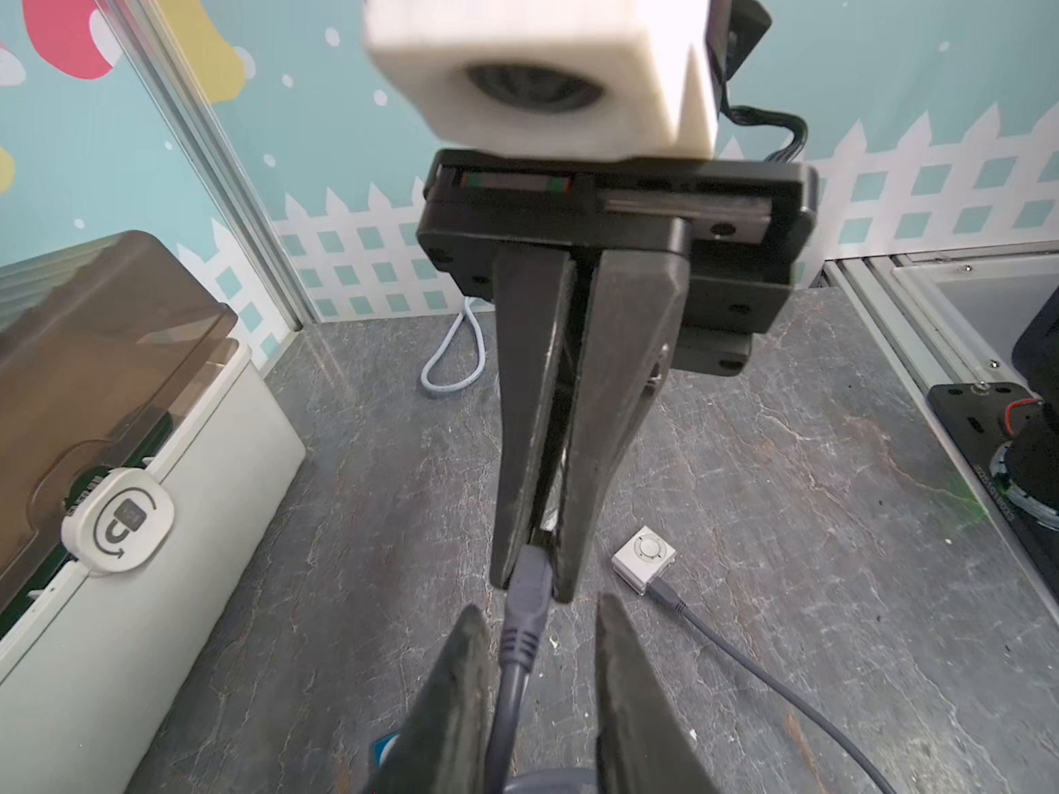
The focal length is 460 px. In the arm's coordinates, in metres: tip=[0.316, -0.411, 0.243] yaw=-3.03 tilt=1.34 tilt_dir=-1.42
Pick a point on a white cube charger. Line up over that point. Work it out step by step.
White cube charger: at (645, 558)
Going straight down, the gripper lands at: (536, 631)
Gap right in the image ≈ 0.041 m
Gap up in the image ≈ 0.130 m
Image right, in the arm's axes = (cos(yaw), sin(yaw)) = (cos(-3.03), sin(-3.03)) = (-0.994, -0.111)
Image up, in the arm's axes = (-sin(yaw), cos(yaw)) = (0.111, -0.994)
Move = gap right × image right + gap up × image up = 0.041 × (-0.994, -0.111) + 0.130 × (0.111, -0.994) = (-0.026, -0.134) m
New position = tip + move = (0.316, -0.411) + (-0.026, -0.134) = (0.290, -0.545) m
Length of the move = √((-0.026)² + (-0.134)²) = 0.136 m
Lined up already (within 0.02 m)? 0.136 ≥ 0.02, so no
